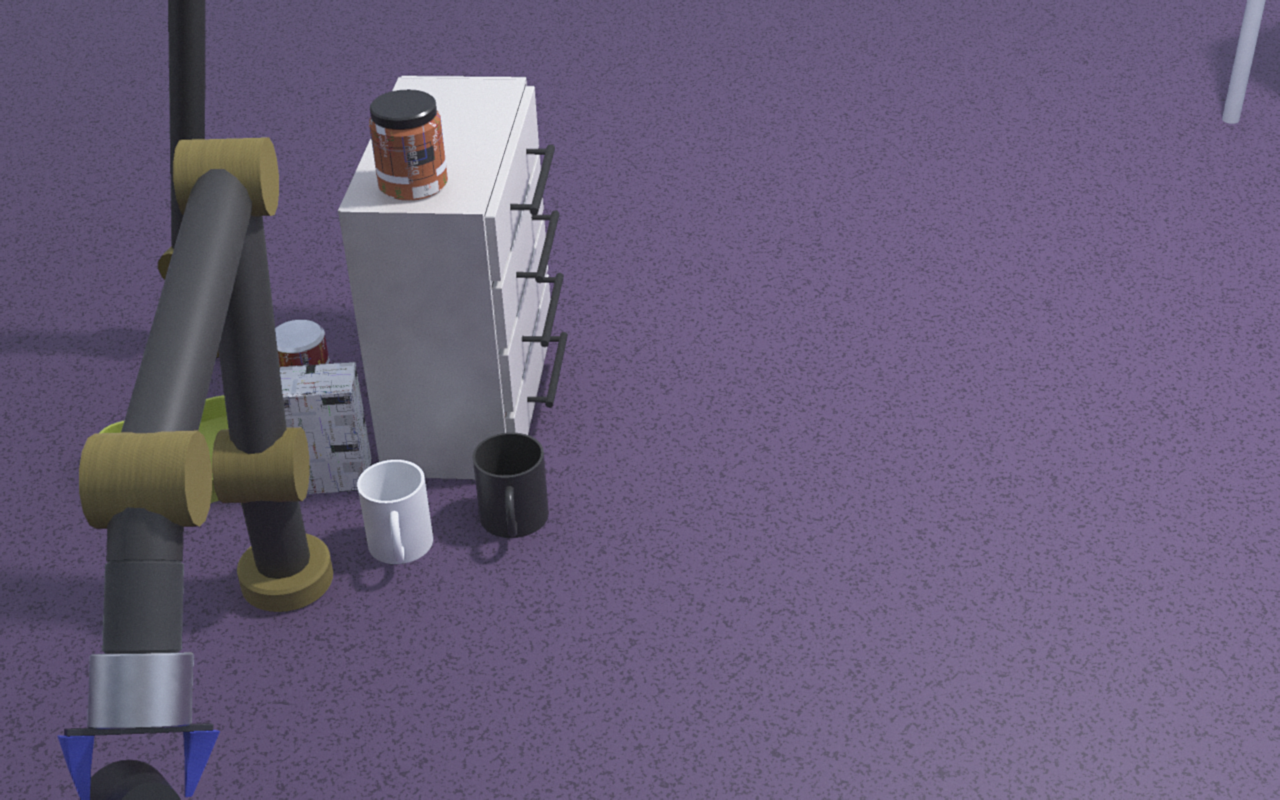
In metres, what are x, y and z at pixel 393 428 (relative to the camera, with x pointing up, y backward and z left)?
(-0.036, -2.004, 0.309)

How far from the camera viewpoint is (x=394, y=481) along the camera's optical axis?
1941 millimetres

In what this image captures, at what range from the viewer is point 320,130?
9.259ft

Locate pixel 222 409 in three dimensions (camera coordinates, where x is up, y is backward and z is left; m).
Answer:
(-0.013, -2.152, 0.562)

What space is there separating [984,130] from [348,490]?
4.377ft

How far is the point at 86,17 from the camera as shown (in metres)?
3.246

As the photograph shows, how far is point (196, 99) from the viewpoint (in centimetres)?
202.7

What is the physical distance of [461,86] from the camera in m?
2.065

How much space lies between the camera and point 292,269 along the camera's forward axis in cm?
245.8

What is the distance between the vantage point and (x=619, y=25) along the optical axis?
3.140 metres

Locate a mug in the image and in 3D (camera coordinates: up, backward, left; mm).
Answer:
(512, 494), at (-112, -1890, 151)

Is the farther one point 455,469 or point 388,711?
point 455,469

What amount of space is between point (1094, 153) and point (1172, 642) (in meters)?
1.136

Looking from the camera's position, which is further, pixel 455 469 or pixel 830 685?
pixel 455 469

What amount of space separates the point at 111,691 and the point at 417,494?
0.602m

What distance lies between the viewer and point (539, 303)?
7.132 ft

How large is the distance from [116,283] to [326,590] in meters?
0.811

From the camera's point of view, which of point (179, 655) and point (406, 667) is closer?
point (179, 655)

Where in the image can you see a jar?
(408, 144)
